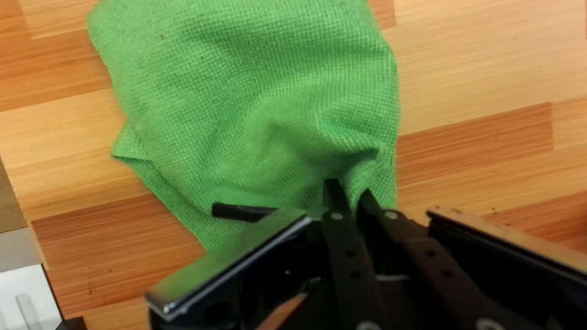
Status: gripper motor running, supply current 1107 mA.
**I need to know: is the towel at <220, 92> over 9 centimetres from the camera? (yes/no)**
Yes

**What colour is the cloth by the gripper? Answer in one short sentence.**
The cloth is green.

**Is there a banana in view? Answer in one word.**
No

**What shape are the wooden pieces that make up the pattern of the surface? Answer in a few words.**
Long, narrow rectangles

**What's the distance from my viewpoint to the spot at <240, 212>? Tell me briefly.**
The spot at <240, 212> sits about 17.3 centimetres away.

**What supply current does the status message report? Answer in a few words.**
1107 mA

